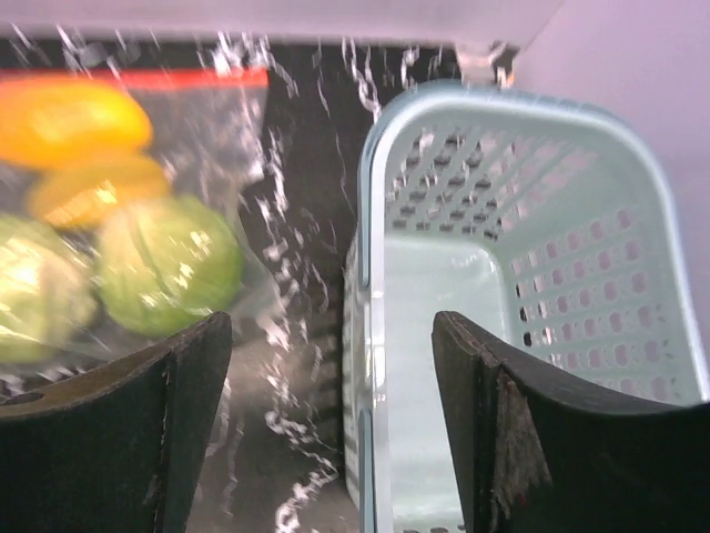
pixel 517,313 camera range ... 15.5 inches.
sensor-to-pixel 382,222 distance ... 8.6 inches.
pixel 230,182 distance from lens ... 15.2 inches.
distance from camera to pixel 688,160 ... 12.8 inches.
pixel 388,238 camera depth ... 15.7 inches.
